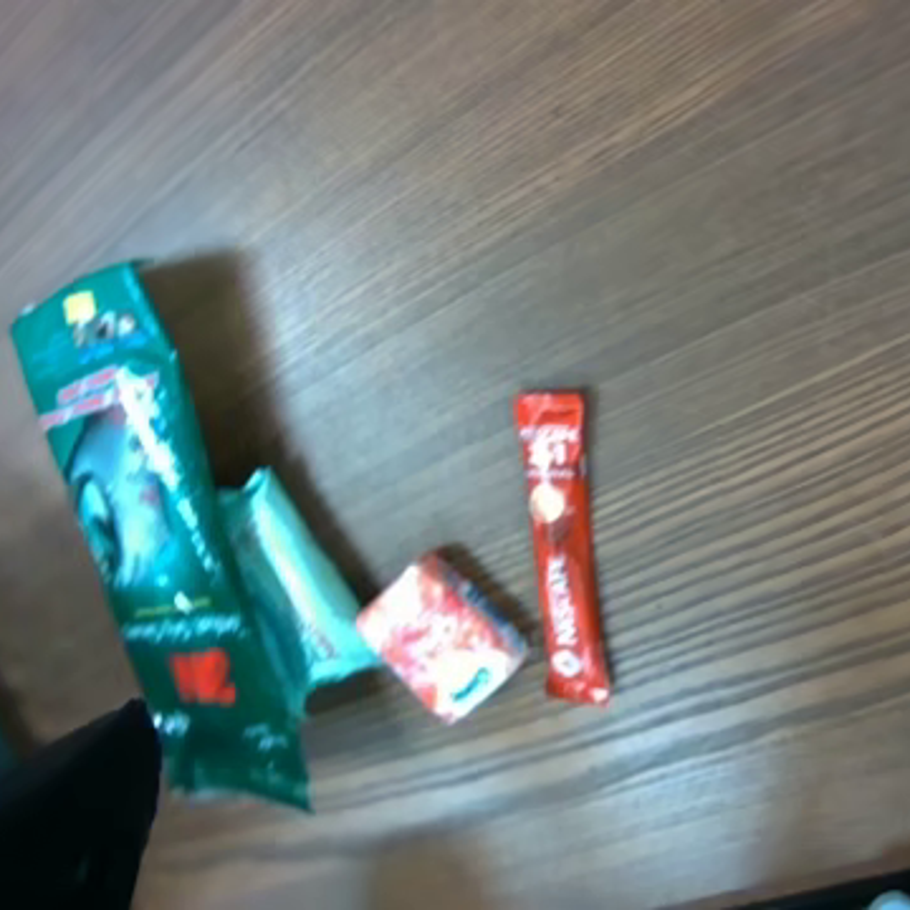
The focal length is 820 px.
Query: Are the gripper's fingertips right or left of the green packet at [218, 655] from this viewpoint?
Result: right
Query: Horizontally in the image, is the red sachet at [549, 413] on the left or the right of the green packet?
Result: right
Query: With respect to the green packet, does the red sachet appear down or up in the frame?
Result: up
